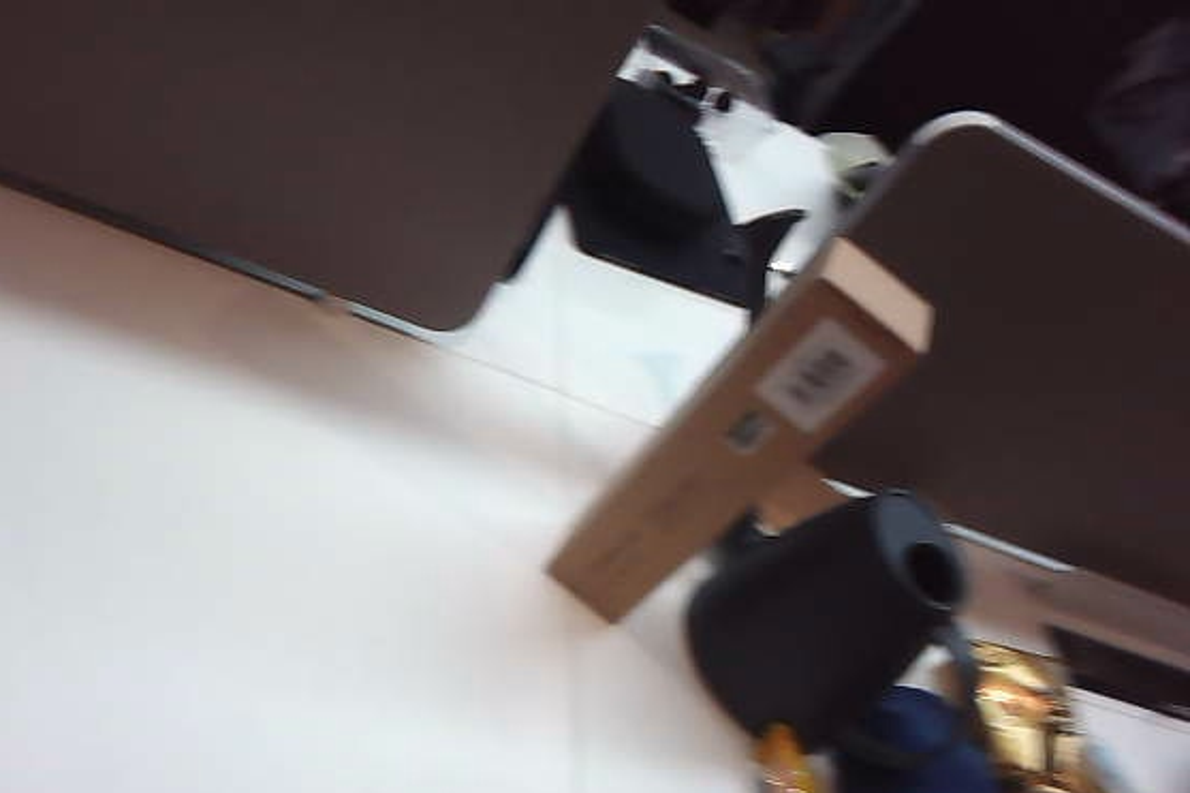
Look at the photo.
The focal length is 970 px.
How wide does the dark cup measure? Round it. Width-wise, the dark cup comes in at 0.13 m.
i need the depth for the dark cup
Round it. The range from the camera to the dark cup is 0.63 m.
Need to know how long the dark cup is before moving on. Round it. The overall length of the dark cup works out to 0.19 m.
